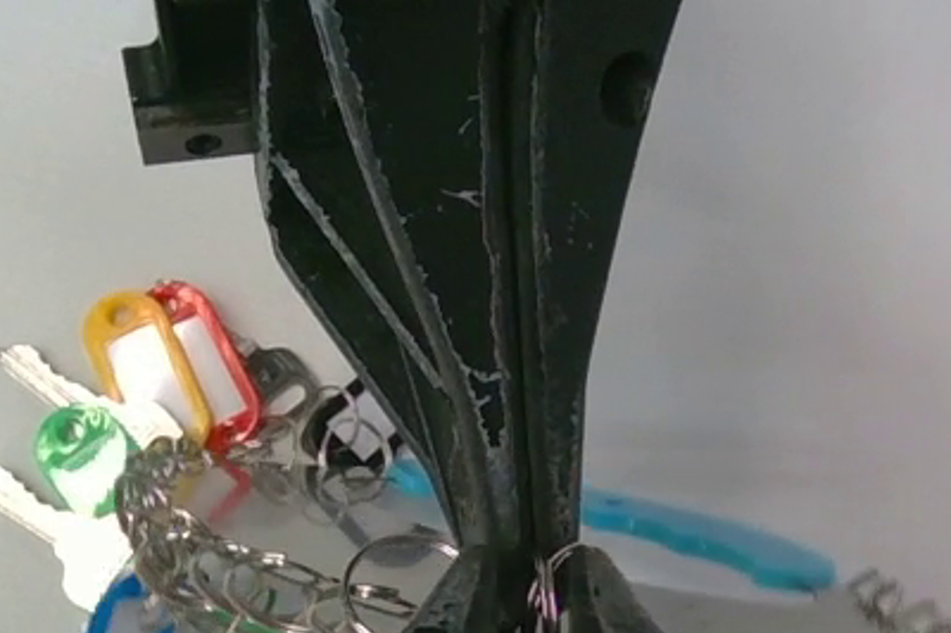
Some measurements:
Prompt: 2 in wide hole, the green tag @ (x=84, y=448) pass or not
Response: Yep

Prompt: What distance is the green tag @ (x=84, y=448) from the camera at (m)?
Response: 0.253 m

